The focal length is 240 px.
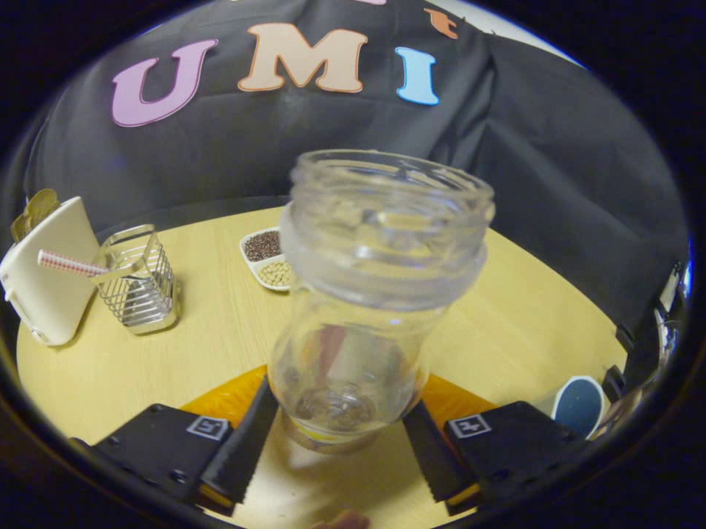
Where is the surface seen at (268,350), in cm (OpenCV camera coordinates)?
(-7.7, 9.0, 19.7)

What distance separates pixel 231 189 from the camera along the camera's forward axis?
0.539 metres

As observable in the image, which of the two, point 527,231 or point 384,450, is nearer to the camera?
point 384,450

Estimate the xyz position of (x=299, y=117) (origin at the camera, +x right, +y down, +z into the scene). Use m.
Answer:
(-0.133, -0.438, 0.504)

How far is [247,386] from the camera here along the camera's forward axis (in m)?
0.099

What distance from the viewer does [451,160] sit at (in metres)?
0.814

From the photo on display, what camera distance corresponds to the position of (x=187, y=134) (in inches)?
15.36

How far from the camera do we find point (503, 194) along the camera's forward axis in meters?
0.858

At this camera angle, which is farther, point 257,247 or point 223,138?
point 223,138

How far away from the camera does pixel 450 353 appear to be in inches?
8.83

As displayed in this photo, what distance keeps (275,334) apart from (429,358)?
15.6 centimetres

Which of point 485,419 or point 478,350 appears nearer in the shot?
point 485,419

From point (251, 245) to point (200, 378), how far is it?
20.8 centimetres

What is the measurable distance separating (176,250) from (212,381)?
269 millimetres

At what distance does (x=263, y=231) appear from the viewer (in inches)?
13.62

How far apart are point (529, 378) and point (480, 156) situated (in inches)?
41.91

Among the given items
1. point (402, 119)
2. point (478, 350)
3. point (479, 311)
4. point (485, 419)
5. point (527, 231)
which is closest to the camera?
point (485, 419)

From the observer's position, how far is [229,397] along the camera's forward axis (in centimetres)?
8.6

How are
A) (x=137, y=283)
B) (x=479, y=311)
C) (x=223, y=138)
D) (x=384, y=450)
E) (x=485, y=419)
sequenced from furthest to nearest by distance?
(x=223, y=138), (x=479, y=311), (x=137, y=283), (x=384, y=450), (x=485, y=419)

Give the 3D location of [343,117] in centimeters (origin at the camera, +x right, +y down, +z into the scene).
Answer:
(-2.1, -46.9, 55.4)

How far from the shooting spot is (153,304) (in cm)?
17.2

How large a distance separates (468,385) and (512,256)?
1.152 ft

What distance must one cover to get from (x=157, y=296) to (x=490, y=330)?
0.373 metres
